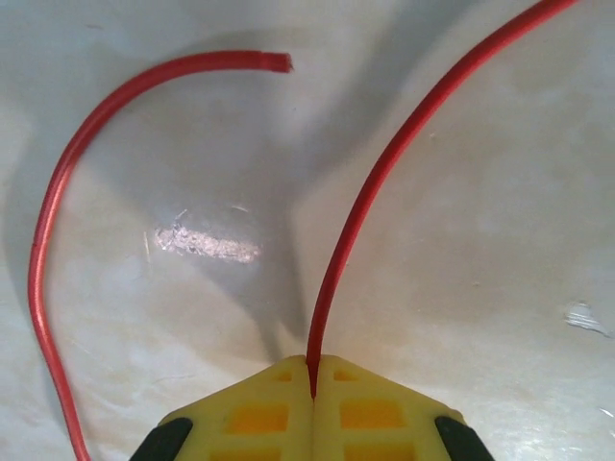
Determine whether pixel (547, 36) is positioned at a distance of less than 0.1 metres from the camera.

yes

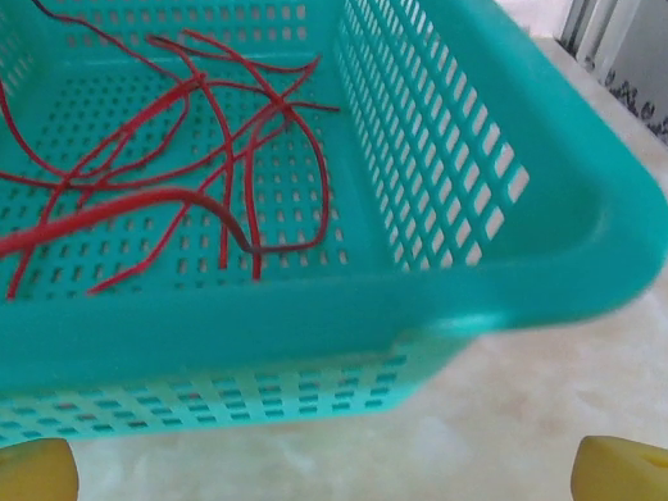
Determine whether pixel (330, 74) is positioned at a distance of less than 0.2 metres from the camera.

no

